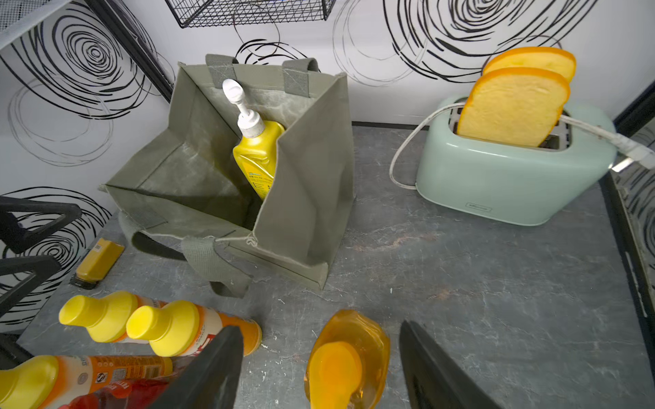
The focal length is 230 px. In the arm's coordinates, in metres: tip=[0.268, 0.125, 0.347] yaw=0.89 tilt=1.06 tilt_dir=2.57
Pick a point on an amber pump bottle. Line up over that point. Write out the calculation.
Amber pump bottle: at (349, 351)
Spot straight below the gripper: (344, 347)
Error right in the picture ≈ 0.003 m
Error up in the picture ≈ -0.002 m
Picture right, in the arm's axes = (cos(yaw), sin(yaw)) = (cos(0.89), sin(0.89)) = (0.629, 0.777)
Picture up, in the arm's axes = (-sin(yaw), cos(yaw)) = (-0.777, 0.629)
Move = error right × picture right + error up × picture up = 0.003 × (0.629, 0.777) + (-0.002) × (-0.777, 0.629) = (0.003, 0.001) m
Target = tip + move = (0.268, 0.125) + (0.003, 0.001) = (0.271, 0.126) m
Distance to move = √(0.003² + 0.001²) = 0.003 m
Lined up before moving (within 0.02 m)? 0.003 < 0.02, so yes
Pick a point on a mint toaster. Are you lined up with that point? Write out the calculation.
Mint toaster: at (510, 183)
Spot straight below the gripper: (344, 347)
Error right in the picture ≈ 0.246 m
Error up in the picture ≈ 0.205 m
Picture right, in the arm's axes = (cos(yaw), sin(yaw)) = (cos(0.89), sin(0.89)) = (0.629, 0.777)
Picture up, in the arm's axes = (-sin(yaw), cos(yaw)) = (-0.777, 0.629)
Move = error right × picture right + error up × picture up = 0.246 × (0.629, 0.777) + 0.205 × (-0.777, 0.629) = (-0.005, 0.320) m
Target = tip + move = (0.268, 0.125) + (-0.005, 0.320) = (0.263, 0.445) m
Distance to move = √((-0.005)² + 0.320²) = 0.320 m
Lined up (within 0.02 m)? 0.320 ≥ 0.02, so no
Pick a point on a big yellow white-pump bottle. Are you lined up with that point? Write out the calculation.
Big yellow white-pump bottle: at (257, 155)
Spot straight below the gripper: (344, 347)
Error right in the picture ≈ -0.126 m
Error up in the picture ≈ 0.236 m
Picture right, in the arm's axes = (cos(yaw), sin(yaw)) = (cos(0.89), sin(0.89)) = (0.629, 0.777)
Picture up, in the arm's axes = (-sin(yaw), cos(yaw)) = (-0.777, 0.629)
Move = error right × picture right + error up × picture up = -0.126 × (0.629, 0.777) + 0.236 × (-0.777, 0.629) = (-0.263, 0.051) m
Target = tip + move = (0.268, 0.125) + (-0.263, 0.051) = (0.005, 0.176) m
Distance to move = √((-0.263)² + 0.051²) = 0.268 m
Lined up (within 0.02 m)? 0.268 ≥ 0.02, so no
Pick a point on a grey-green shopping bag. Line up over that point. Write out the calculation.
Grey-green shopping bag: at (304, 198)
Spot straight below the gripper: (344, 347)
Error right in the picture ≈ -0.052 m
Error up in the picture ≈ 0.165 m
Picture right, in the arm's axes = (cos(yaw), sin(yaw)) = (cos(0.89), sin(0.89)) = (0.629, 0.777)
Picture up, in the arm's axes = (-sin(yaw), cos(yaw)) = (-0.777, 0.629)
Move = error right × picture right + error up × picture up = -0.052 × (0.629, 0.777) + 0.165 × (-0.777, 0.629) = (-0.161, 0.063) m
Target = tip + move = (0.268, 0.125) + (-0.161, 0.063) = (0.107, 0.188) m
Distance to move = √((-0.161)² + 0.063²) = 0.173 m
Lined up before moving (within 0.02 m)? 0.173 ≥ 0.02, so no
